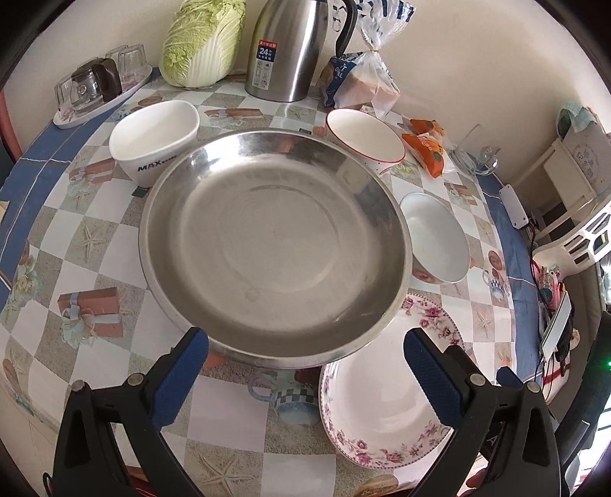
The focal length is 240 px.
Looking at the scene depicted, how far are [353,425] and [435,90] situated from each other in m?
0.645

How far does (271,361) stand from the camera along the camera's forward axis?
131 mm

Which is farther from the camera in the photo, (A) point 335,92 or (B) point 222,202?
(A) point 335,92

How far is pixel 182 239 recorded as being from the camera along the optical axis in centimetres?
17.9

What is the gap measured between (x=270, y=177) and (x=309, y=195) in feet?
0.149

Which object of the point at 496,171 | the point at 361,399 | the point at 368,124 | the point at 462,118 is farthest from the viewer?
the point at 496,171

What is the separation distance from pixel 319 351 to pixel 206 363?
0.101 metres

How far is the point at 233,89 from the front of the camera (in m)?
0.343

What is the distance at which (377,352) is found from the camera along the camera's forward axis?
208 millimetres

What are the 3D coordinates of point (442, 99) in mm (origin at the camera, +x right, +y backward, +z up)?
(333, -389, 395)

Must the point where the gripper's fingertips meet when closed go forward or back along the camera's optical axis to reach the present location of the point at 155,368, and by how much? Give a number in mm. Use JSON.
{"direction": "back", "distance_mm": 62}

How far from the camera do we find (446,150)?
432mm

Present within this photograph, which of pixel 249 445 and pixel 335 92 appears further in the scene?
pixel 335 92

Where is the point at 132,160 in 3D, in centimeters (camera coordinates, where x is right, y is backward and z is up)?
(-16.6, -16.5, 9.9)

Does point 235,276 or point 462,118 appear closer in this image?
point 235,276

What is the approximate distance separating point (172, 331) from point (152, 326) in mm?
21

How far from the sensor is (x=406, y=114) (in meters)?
0.456

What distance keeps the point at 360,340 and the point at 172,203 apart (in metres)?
0.187

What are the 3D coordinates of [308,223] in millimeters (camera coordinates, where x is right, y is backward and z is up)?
(4, -221, 38)

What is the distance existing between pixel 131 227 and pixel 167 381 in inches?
8.19

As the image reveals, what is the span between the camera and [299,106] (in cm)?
35.4

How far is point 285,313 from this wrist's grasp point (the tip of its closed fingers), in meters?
0.053

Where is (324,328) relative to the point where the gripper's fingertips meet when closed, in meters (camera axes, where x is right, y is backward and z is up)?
(0.015, -0.047, -0.016)

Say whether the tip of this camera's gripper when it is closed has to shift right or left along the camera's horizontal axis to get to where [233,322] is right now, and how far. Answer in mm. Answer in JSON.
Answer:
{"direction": "left", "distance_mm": 52}

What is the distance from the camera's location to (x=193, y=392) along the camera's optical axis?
15.9 cm

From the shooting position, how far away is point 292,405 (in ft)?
0.576

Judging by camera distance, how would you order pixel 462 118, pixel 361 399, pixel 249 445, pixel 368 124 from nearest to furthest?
pixel 249 445
pixel 361 399
pixel 368 124
pixel 462 118
